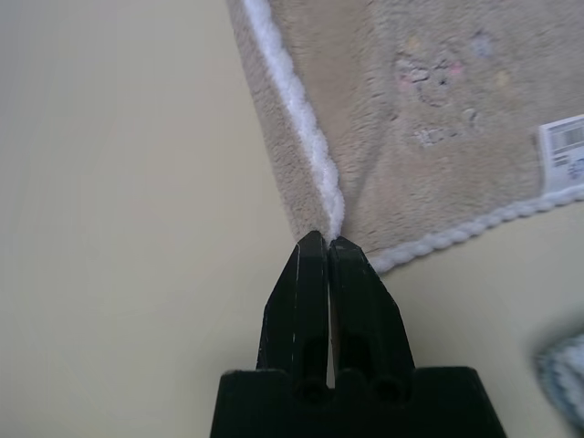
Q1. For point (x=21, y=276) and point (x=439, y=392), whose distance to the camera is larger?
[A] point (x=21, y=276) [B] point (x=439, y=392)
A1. [A] point (x=21, y=276)

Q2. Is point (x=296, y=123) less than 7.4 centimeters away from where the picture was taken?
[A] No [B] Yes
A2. [A] No

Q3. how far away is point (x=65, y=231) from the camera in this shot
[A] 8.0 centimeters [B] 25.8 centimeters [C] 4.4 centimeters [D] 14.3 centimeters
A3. [D] 14.3 centimeters

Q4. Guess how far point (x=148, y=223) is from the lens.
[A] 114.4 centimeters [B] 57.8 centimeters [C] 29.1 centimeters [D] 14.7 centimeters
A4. [D] 14.7 centimeters

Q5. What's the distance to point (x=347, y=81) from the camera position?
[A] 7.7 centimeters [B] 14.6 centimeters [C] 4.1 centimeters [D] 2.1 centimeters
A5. [B] 14.6 centimeters

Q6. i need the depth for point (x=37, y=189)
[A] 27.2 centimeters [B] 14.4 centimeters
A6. [B] 14.4 centimeters

